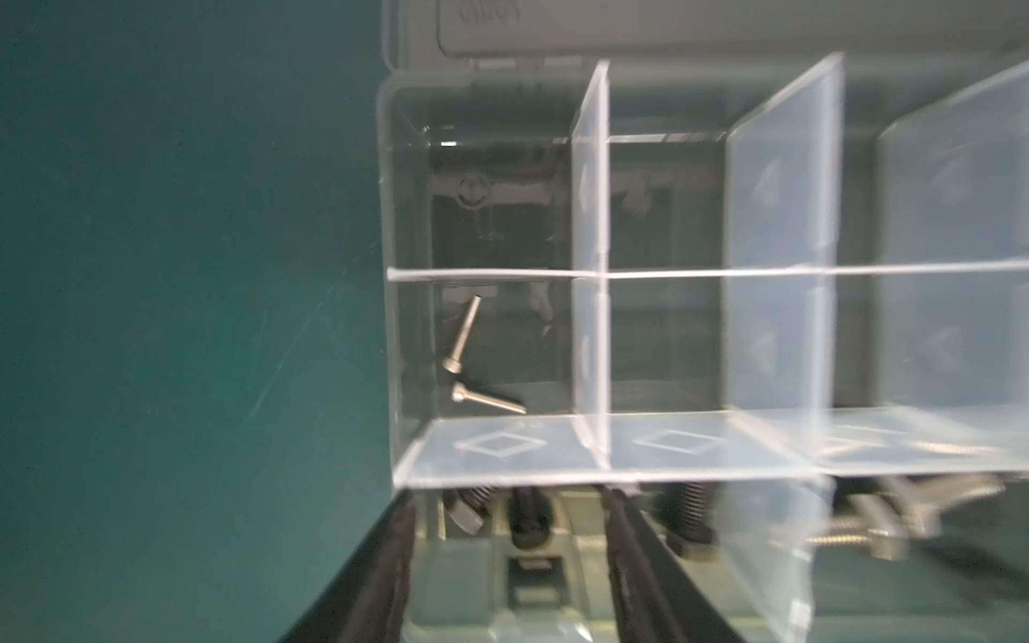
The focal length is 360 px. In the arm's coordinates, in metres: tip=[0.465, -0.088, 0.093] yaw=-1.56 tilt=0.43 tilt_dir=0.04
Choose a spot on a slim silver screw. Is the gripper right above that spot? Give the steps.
Slim silver screw: at (452, 363)
Going straight down, the gripper lands at: (507, 463)
Offset right in the picture ≈ -0.028 m
Offset up in the picture ≈ 0.025 m
Picture right, in the arm's axes = (cos(yaw), sin(yaw)) = (cos(-1.56), sin(-1.56)) = (0.011, -1.000)
Picture up, in the arm's axes = (-sin(yaw), cos(yaw)) = (1.000, 0.011)
Move = offset right × picture right + offset up × picture up = -0.028 × (0.011, -1.000) + 0.025 × (1.000, 0.011) = (0.025, 0.028) m
Target = tip + move = (0.465, -0.088) + (0.025, 0.028) = (0.490, -0.060) m
Distance to move = √(0.025² + 0.028²) = 0.038 m
Lined up (within 0.02 m)? 0.038 ≥ 0.02, so no
